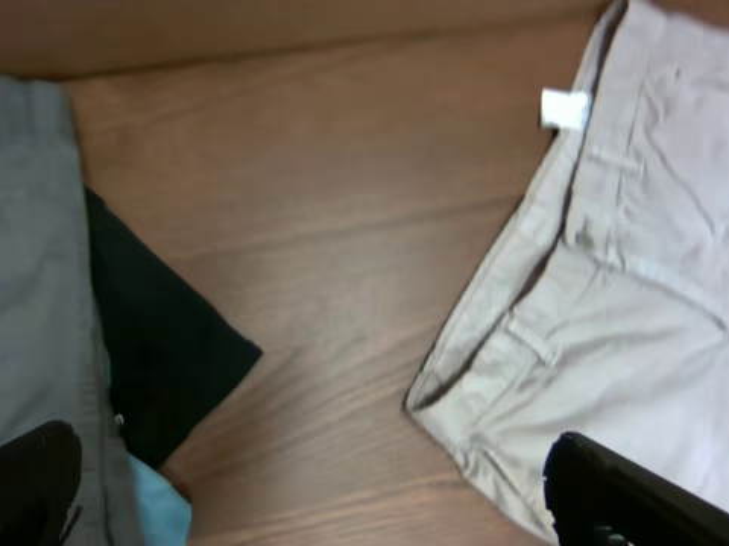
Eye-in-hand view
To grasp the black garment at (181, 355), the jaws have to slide left.
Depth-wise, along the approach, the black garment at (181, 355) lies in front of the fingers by 9.6 inches.
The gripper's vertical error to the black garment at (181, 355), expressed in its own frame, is 6.0 inches down.
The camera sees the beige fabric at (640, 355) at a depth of 16.8 inches.
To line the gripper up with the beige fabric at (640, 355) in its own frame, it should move 11.1 inches right and 7.1 inches down.
